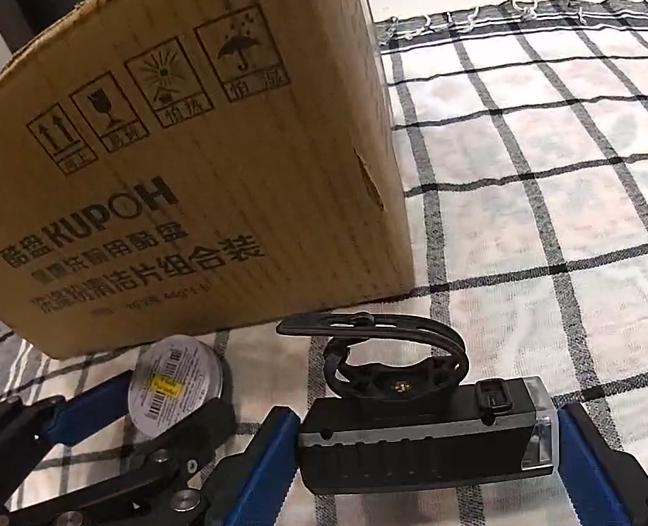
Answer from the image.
[request] The surface at x=141, y=61 is less than 20 centimeters from camera, true?
[reply] Yes.
[request] If I'm looking through this camera, how far away is the surface at x=364, y=353, in cm? Digits only.
[reply] 17.2
[request] What's the distance from my viewpoint to the surface at x=160, y=396, in cm? Digits only.
[reply] 17.4
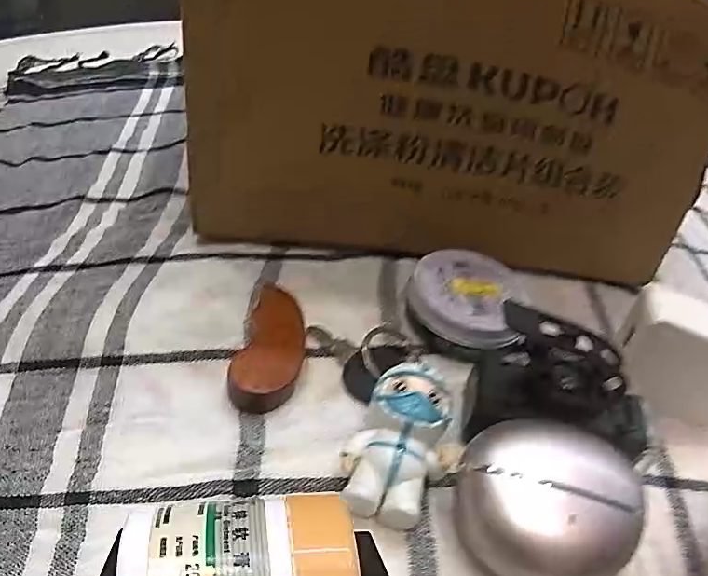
[request] The surface at x=74, y=457 is less than 32 centimeters from camera, true?
[reply] Yes.
[request] If I'm looking through this camera, how far away is the surface at x=537, y=569, in cm? Digits only.
[reply] 13.4
[request] What's the distance from my viewpoint to the surface at x=476, y=364, in cm? Digits only.
[reply] 19.3
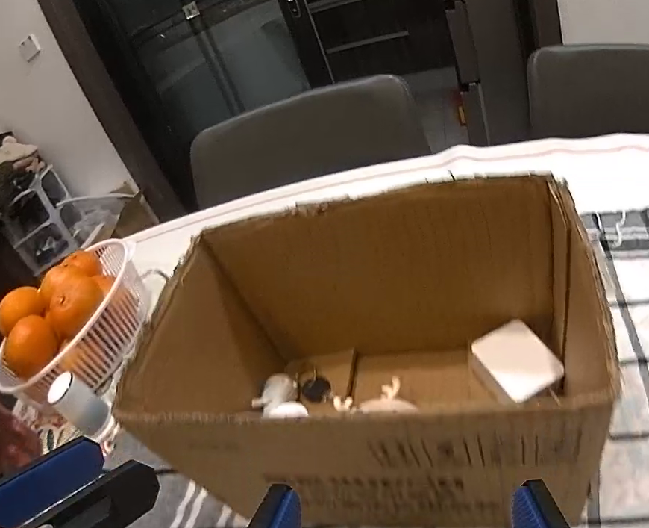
[request] The surface at x=101, y=372 is less than 100 centimeters from camera, true?
[reply] Yes.
[request] If I'm looking through this camera, how far away is the surface at x=412, y=489, in cm? Digits only.
[reply] 19.1
[request] What's the distance from my viewpoint to the surface at x=448, y=91, in cm? Digits only.
[reply] 277.8
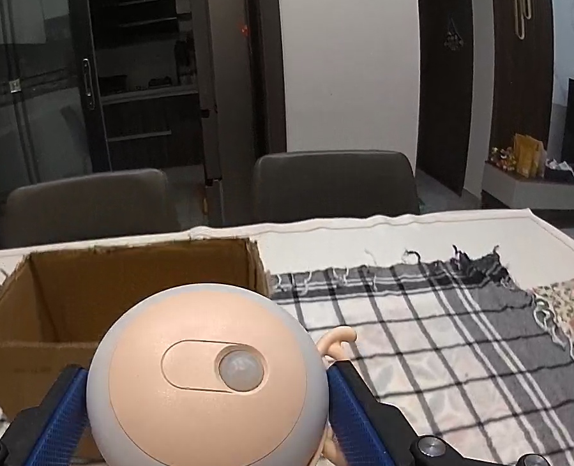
[request] The surface at x=235, y=113 is less than 310 centimeters from camera, true?
[reply] Yes.
[request] If I'm looking through this camera, how far away is the surface at x=474, y=339, in cm? Digits only.
[reply] 45.7
[request] What's the distance from my viewpoint to the surface at x=162, y=11, in cm? Digits only.
[reply] 296.9
